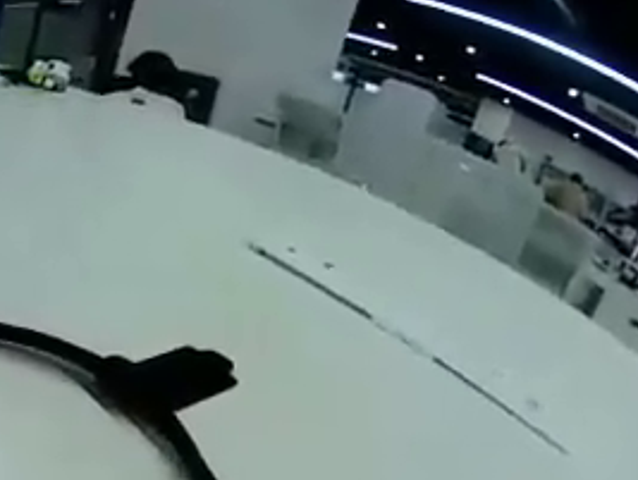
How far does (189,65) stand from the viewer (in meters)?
2.992

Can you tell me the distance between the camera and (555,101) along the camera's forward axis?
17.361ft

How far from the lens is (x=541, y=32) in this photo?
14.500 ft

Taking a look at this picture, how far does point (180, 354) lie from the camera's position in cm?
22.7

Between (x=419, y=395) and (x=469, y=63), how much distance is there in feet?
18.534

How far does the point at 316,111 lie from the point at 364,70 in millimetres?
3009

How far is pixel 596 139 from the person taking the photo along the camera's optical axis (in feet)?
17.651

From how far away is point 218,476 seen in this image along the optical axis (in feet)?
0.534

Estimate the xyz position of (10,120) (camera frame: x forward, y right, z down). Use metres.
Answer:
(0.692, -0.473, -0.224)

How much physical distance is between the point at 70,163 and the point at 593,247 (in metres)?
2.056

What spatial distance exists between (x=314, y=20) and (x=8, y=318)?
3276 millimetres

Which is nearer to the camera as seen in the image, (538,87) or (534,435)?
(534,435)

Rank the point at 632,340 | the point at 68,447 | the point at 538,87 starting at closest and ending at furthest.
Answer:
the point at 68,447 → the point at 632,340 → the point at 538,87

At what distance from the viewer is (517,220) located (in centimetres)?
95.6

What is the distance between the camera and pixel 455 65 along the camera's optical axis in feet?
17.383

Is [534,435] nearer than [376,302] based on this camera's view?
Yes

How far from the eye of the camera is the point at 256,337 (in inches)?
10.76

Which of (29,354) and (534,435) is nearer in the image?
(29,354)

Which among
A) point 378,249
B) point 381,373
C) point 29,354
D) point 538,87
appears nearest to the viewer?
point 29,354

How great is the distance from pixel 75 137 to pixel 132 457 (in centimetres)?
63.0

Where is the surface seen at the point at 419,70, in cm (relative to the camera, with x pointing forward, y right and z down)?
(537.6, 115.7, -193.5)

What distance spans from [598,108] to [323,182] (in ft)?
18.303

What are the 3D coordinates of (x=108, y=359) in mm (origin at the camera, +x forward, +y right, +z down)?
(190, -86, 47)
